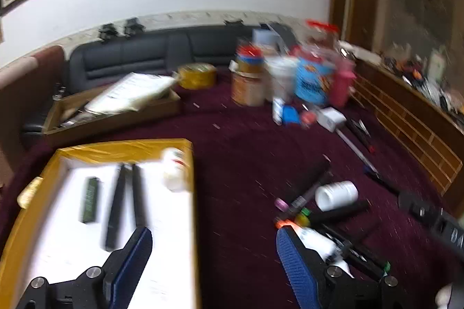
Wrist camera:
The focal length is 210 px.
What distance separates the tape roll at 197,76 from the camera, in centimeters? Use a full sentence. The tape roll at 197,76 sits 55.0 cm from the camera.
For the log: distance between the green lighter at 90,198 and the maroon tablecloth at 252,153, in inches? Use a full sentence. The maroon tablecloth at 252,153 lies at a distance from the green lighter at 90,198 of about 10.4 in.
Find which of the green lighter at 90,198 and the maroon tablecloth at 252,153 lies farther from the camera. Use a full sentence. Seen from the camera, of the green lighter at 90,198 and the maroon tablecloth at 252,153 the further one is the maroon tablecloth.
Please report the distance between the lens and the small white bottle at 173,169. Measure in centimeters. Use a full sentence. The distance between the lens and the small white bottle at 173,169 is 27.8 cm.
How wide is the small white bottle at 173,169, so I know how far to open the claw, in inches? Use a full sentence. The width across the small white bottle at 173,169 works out to 1.4 in.
